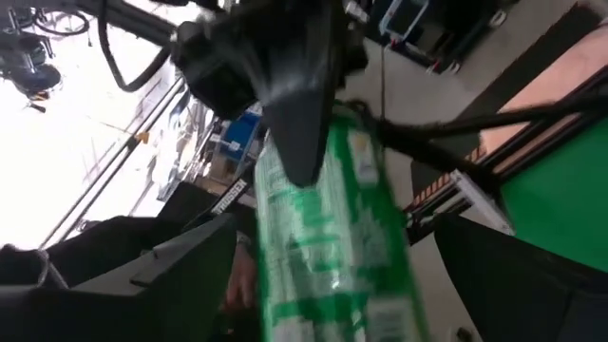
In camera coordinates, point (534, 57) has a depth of 1797 millimetres.
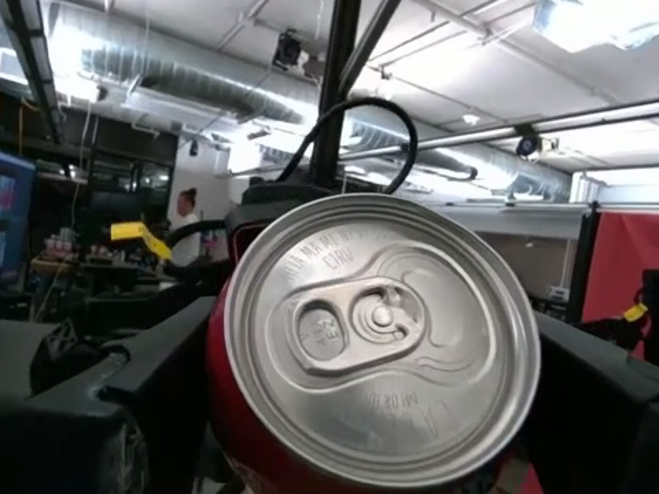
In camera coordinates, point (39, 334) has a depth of 1339 millimetres.
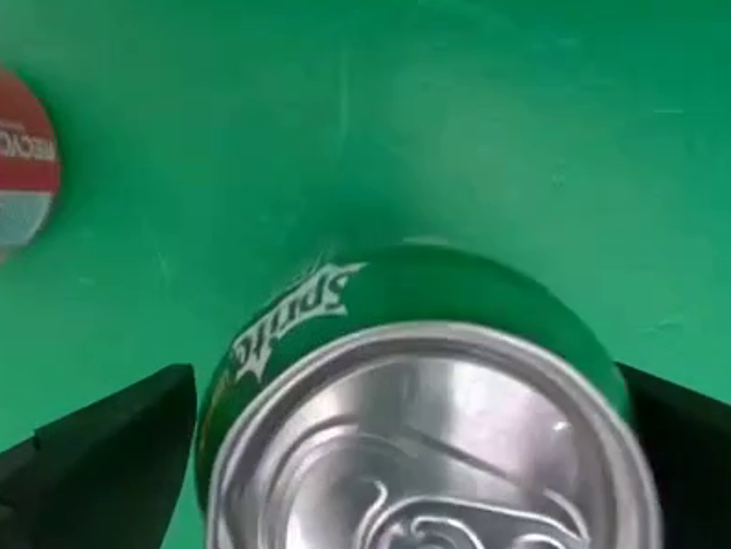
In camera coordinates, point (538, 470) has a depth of 76 millimetres.
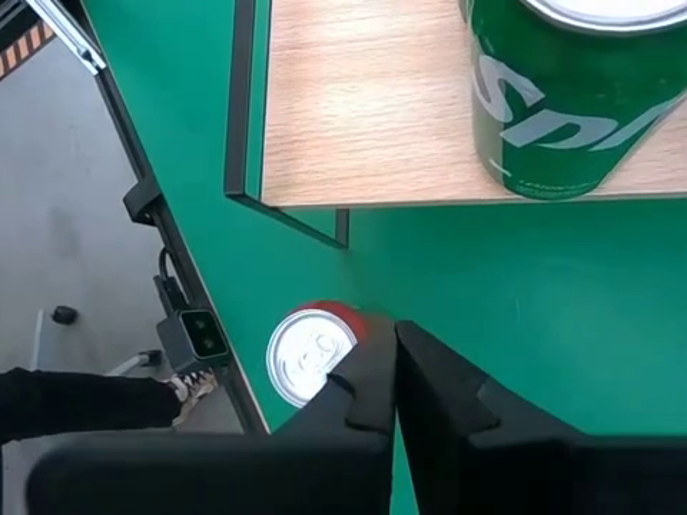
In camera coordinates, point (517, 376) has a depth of 338 millimetres.
